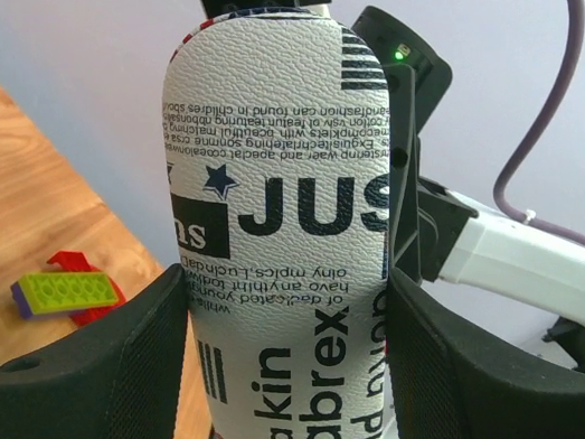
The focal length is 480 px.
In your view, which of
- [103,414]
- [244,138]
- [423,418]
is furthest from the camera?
[244,138]

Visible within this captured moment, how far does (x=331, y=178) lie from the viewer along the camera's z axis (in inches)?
4.74

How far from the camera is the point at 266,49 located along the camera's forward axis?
0.369 feet

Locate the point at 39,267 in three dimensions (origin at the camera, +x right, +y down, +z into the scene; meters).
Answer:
(-0.234, 0.044, 0.444)

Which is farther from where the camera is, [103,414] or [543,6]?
[543,6]

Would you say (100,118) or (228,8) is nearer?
(228,8)

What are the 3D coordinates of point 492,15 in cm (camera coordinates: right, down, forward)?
(25.1, -25.6, 60.1)

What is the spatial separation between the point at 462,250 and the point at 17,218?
404mm

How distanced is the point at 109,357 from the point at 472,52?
0.641 meters

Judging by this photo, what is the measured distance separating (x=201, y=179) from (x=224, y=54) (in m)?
0.031

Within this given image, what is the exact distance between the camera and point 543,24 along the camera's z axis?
0.603 meters

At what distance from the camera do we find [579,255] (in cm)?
34.9

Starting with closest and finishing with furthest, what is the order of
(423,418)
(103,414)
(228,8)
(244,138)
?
(103,414), (423,418), (244,138), (228,8)

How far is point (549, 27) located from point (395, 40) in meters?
0.449

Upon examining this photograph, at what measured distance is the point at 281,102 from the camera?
0.115 metres

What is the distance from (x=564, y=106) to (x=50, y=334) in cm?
65.4

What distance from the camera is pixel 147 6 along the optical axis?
1.986 ft

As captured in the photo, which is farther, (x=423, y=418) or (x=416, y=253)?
(x=416, y=253)

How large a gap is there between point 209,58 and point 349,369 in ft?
0.304

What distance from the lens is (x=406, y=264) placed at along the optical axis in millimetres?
224

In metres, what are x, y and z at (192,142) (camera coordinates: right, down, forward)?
(-0.025, -0.019, 0.121)

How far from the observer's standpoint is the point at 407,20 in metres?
0.605

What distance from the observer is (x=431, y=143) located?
25.53 inches
